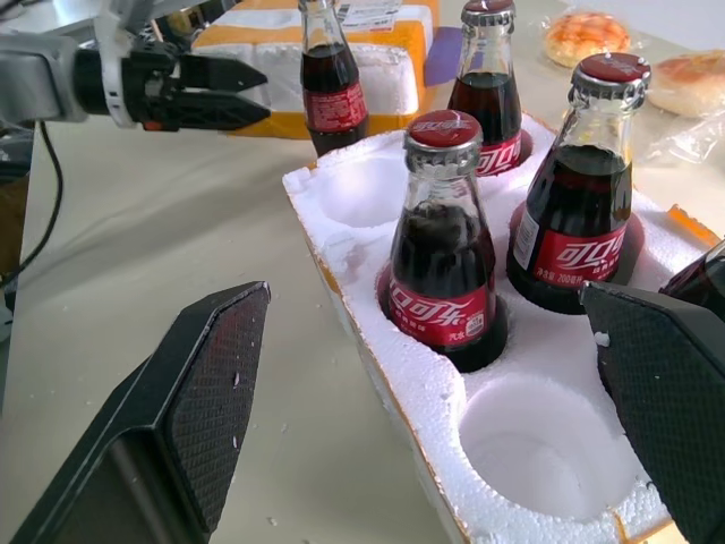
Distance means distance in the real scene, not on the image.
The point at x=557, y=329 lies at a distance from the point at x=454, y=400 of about 78mm.
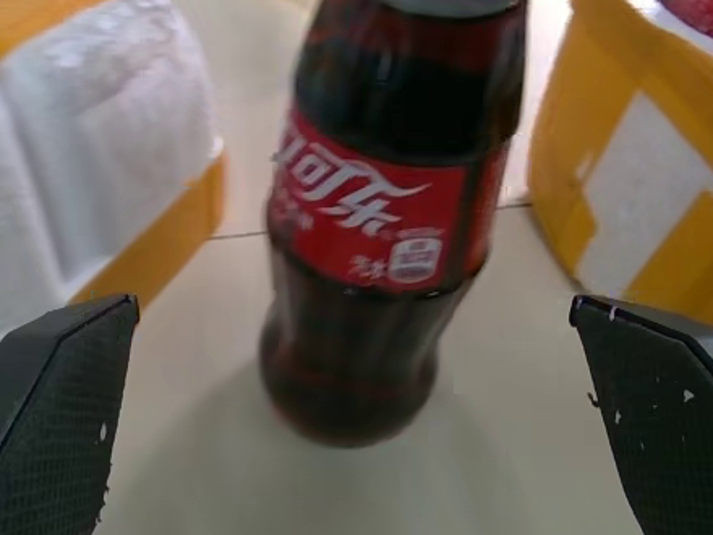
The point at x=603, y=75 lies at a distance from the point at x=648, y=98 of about 24mm.
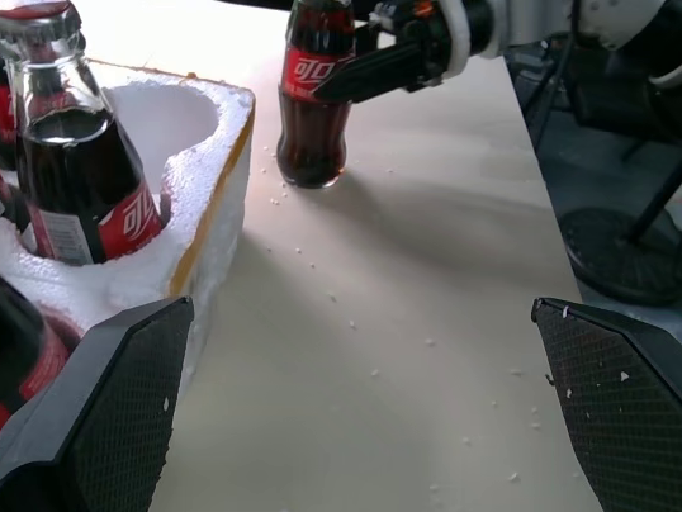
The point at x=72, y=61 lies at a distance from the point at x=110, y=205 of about 52mm.
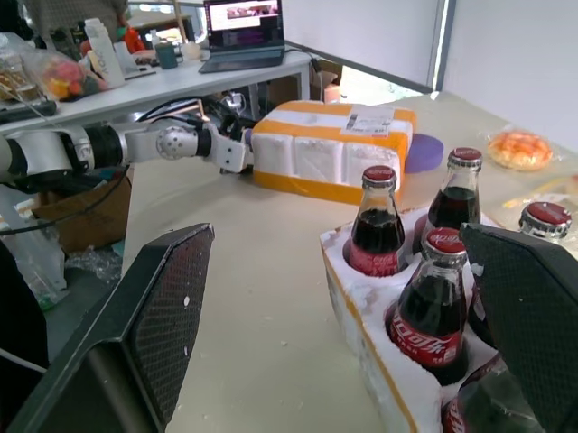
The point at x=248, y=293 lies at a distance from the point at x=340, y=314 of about 124mm.
